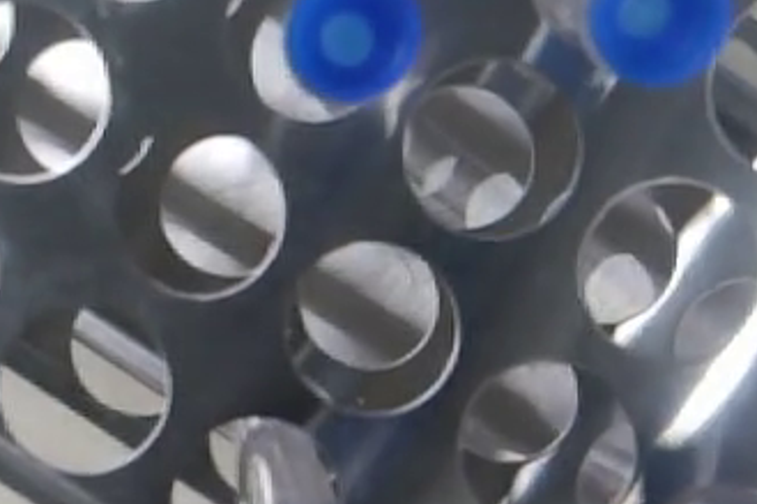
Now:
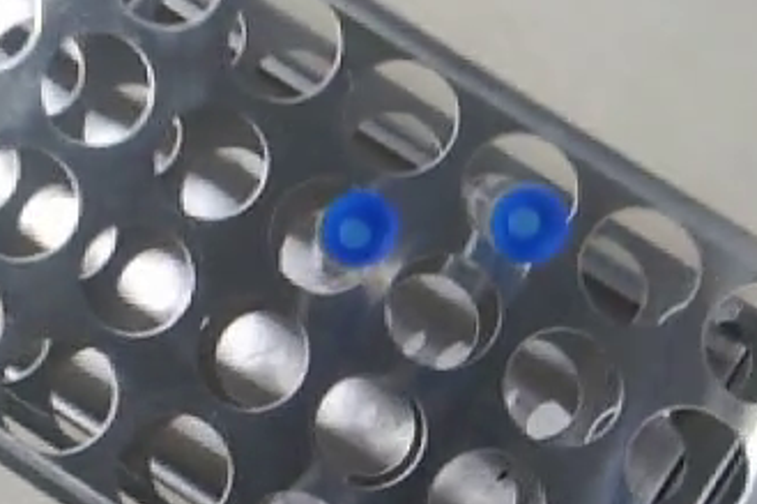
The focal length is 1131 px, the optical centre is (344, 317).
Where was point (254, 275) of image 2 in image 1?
[205, 87]
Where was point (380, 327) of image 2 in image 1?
[394, 171]
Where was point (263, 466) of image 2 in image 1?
[216, 379]
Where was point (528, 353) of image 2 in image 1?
[616, 212]
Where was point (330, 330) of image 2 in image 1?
[315, 176]
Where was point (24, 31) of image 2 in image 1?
out of view
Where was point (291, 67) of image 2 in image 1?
out of view
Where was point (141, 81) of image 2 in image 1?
out of view
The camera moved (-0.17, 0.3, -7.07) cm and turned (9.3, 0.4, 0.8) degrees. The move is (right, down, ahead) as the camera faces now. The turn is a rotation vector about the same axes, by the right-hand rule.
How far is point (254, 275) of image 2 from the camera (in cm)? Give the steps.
Same point in image 1: (205, 87)
Lens distortion: small
With the camera's turn undone = (205, 87) rotated by (-9.3, -0.4, -0.8) degrees = (198, 275)
Parallax in x = 198 − 254 = -56 px
Pixels from centre = 198 − 344 = -146 px
Depth = (focal length × move right − pixels from centre × move ahead) / parallax = (1131 × (-0.17) − (-146) × (-7.07)) / (-56) = (-192.27 − 1032.22) / (-56) = -1224.49 / (-56) = 21.9 cm
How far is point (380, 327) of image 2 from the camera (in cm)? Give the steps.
Same point in image 1: (394, 171)
Lens distortion: small
With the camera's turn undone = (394, 171) rotated by (-9.3, -0.4, -0.8) degrees = (385, 355)
Parallax in y = 355 − 327 = 28 px
Pixels from centre = 355 − 317 = 38 px
Depth = (focal length × move down − pixels from centre × move ahead) / parallax = (1131 × 0.3 − 38 × (-7.07)) / 28 = (339.3 − (-268.66)) / 28 = 607.96 / 28 = 21.7 cm
